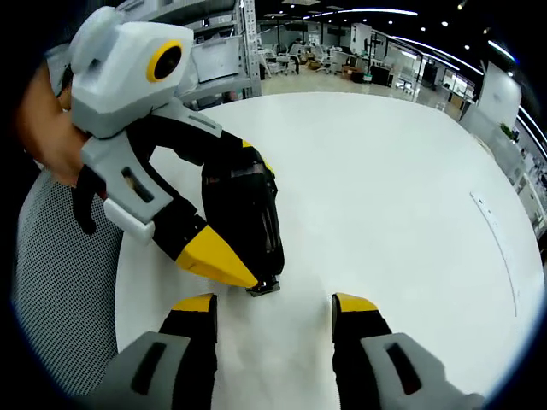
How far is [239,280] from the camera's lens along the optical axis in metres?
0.097

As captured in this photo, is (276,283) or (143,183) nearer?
(143,183)

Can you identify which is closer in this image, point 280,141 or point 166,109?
point 166,109

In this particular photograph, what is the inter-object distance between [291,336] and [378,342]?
87 millimetres

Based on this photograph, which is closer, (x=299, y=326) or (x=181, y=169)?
(x=299, y=326)

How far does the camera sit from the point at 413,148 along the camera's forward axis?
0.858 feet

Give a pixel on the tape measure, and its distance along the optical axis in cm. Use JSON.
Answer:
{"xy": [243, 219], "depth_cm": 10.4}

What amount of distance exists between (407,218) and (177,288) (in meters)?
0.260

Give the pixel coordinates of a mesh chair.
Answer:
[60,283]

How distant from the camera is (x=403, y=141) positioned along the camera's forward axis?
274 mm

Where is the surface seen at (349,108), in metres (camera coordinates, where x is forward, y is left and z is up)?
(0.354, -0.176, 0.243)

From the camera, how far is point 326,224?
17.7cm

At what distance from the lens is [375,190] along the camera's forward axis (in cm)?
20.0

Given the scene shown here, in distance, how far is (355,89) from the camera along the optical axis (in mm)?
2679

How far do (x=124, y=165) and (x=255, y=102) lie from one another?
39.8 cm

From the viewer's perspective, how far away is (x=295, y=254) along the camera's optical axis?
0.525 feet

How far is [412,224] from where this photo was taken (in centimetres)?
16.9

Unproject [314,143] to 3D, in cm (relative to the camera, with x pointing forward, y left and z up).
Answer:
(26.2, -5.9, 10.4)

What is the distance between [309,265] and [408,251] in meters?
0.110
